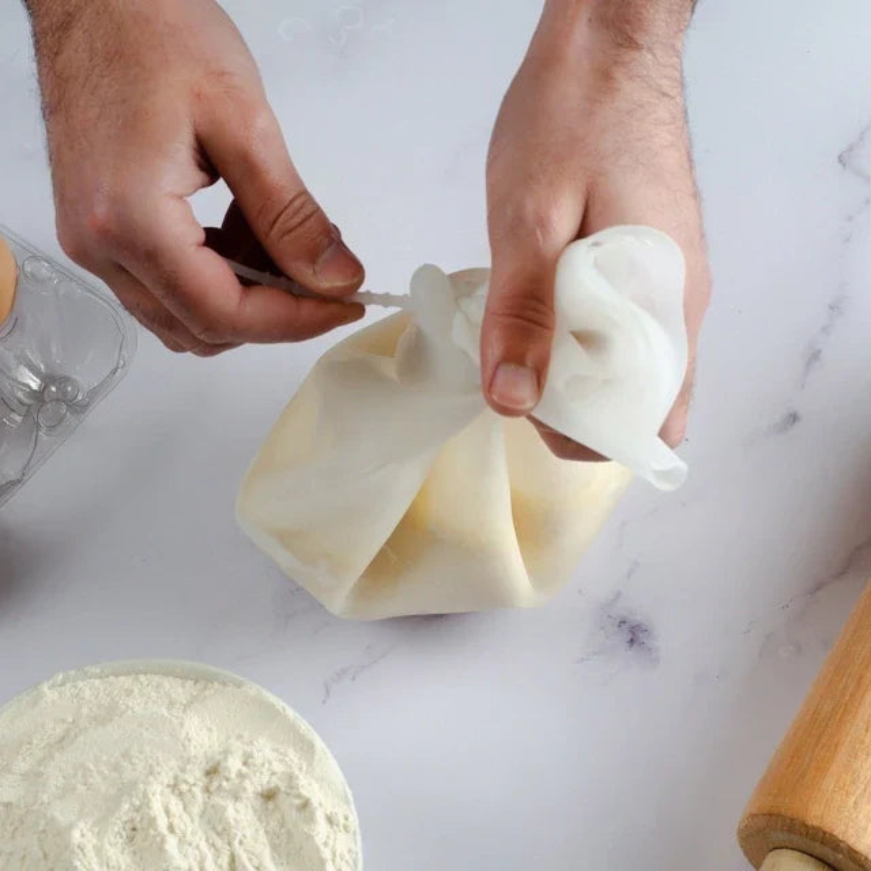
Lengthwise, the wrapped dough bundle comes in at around 0.165 m.
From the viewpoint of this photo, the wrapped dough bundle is 0.633 m away.
